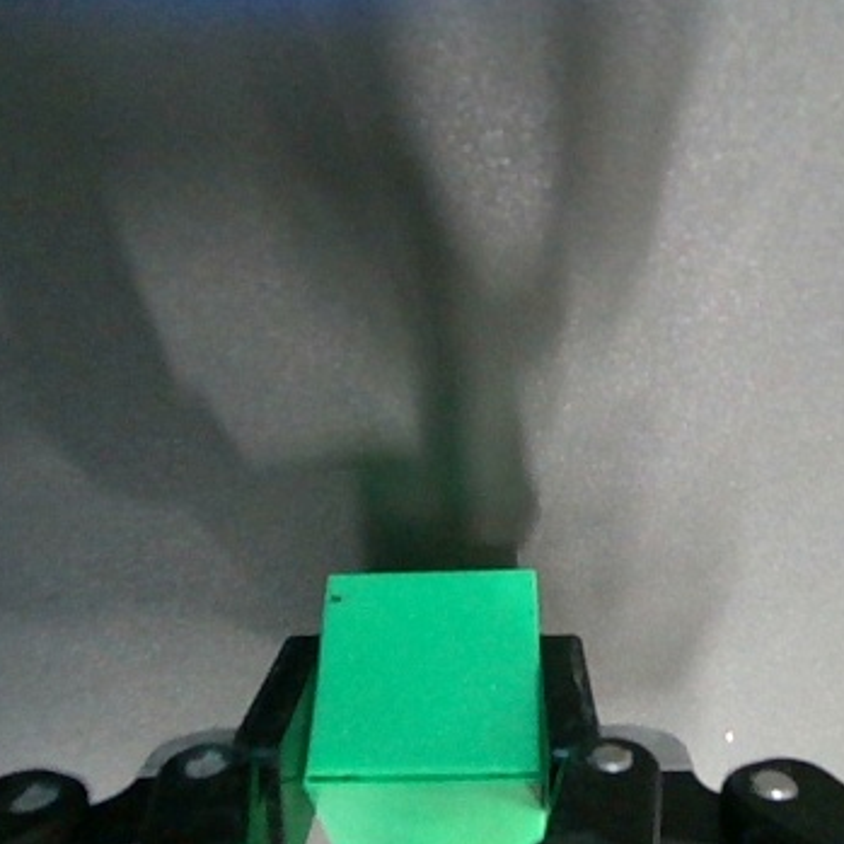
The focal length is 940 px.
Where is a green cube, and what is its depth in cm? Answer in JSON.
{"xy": [431, 709], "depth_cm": 13.6}
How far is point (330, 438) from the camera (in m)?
0.143
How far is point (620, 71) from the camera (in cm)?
10.8
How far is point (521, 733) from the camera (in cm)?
13.4
